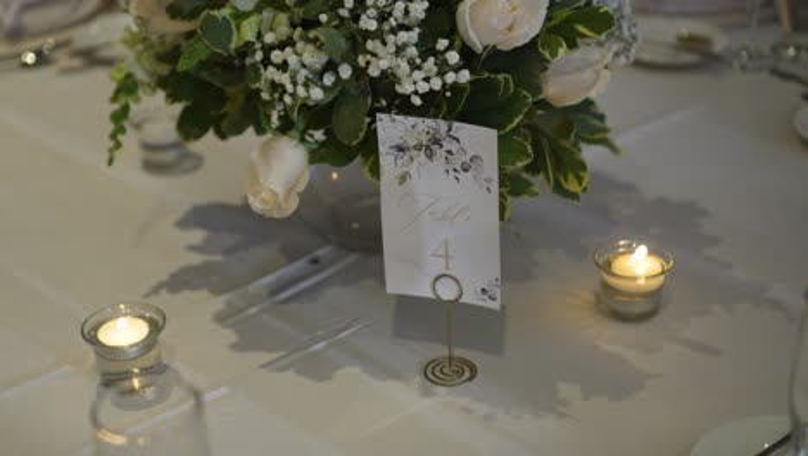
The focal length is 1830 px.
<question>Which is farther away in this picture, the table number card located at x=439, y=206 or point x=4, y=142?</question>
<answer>point x=4, y=142</answer>
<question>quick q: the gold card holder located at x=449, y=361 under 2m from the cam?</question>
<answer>yes</answer>
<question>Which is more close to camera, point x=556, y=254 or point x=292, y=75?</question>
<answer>point x=292, y=75</answer>
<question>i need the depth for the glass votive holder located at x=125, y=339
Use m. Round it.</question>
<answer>about 1.5m</answer>
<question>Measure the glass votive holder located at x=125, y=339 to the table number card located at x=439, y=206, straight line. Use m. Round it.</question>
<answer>about 0.3m</answer>
